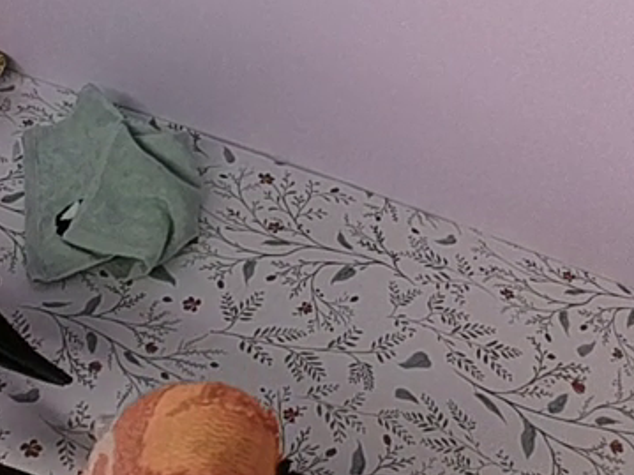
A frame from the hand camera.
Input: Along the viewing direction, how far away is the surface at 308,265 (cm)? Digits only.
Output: 61.0
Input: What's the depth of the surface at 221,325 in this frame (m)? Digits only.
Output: 0.543
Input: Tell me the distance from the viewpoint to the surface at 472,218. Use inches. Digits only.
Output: 26.6
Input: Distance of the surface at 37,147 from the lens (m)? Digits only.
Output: 0.654
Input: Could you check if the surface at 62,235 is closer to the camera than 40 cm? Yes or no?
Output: No.
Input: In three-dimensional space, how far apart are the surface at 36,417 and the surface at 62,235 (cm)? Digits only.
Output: 19.0
